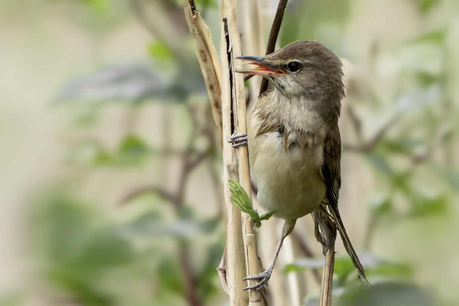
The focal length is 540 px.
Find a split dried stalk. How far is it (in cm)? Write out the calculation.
Location: (231, 172)
Edges: (222, 5), (238, 303)
Span in the image = sqrt((238 - 222)**2 + (303 - 5)**2) = 298 px
True span ~ 11.5 cm
Distance from the camera = focal length * true span / span in the image = 540 * 11.5 / 298 = 20.8 cm
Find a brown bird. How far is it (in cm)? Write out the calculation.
Location: (298, 141)
Edges: (265, 283), (294, 42)
Span in the image = sqrt((294 - 265)**2 + (283 - 42)**2) = 243 px
True span ~ 10.8 cm
Distance from the camera = focal length * true span / span in the image = 540 * 10.8 / 243 = 24.0 cm
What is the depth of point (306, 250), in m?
0.32
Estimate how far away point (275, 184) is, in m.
0.24
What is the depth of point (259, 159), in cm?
24.6
